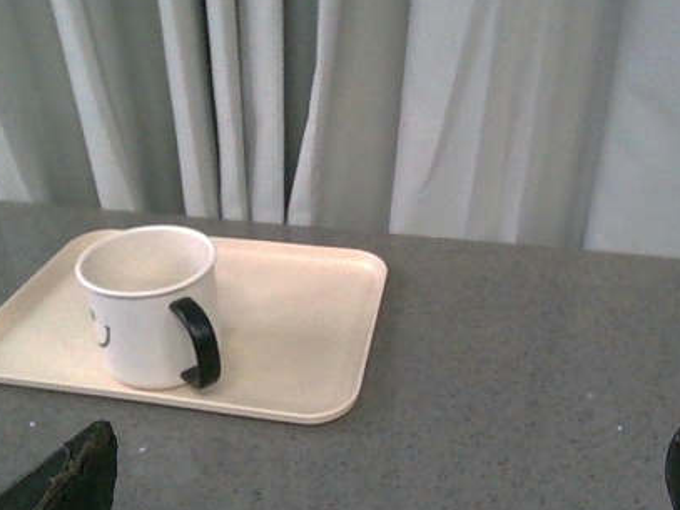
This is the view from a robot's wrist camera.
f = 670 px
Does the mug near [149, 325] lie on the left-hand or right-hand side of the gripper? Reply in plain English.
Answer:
With the gripper as reference, the mug near [149, 325] sits to the left.
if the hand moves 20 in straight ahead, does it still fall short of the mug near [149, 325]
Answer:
no
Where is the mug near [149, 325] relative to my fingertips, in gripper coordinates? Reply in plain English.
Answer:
Using the gripper's own axes, the move from the fingertips to the mug near [149, 325] is 5.2 in left, 6.6 in down and 11.6 in forward.
